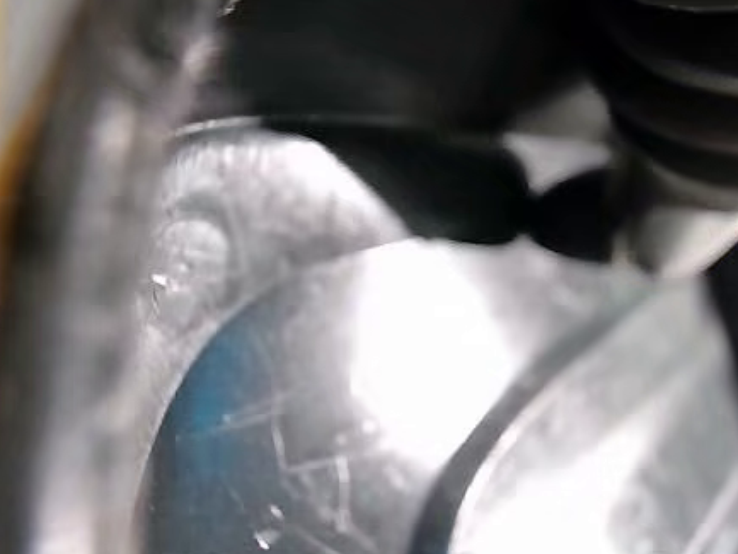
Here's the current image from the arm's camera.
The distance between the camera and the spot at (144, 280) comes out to 5.3 centimetres.
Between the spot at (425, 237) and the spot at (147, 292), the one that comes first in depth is the spot at (147, 292).
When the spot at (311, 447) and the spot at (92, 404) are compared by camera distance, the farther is the spot at (311, 447).
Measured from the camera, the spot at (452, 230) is 8.8 centimetres away.
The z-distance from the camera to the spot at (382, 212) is 8.1 centimetres.
